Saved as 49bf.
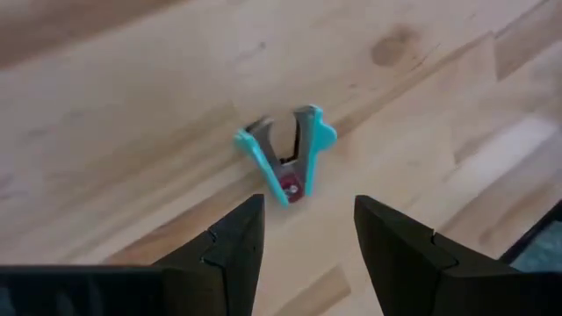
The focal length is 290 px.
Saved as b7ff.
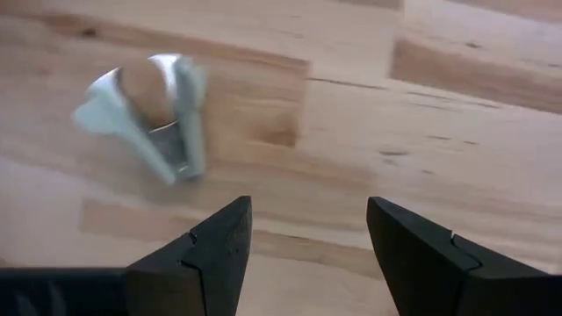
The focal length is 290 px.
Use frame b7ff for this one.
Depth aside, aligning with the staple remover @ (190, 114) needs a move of 5.6 cm left and 2.9 cm up.
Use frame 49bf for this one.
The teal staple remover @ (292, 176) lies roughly 6.3 cm from the fingertips.
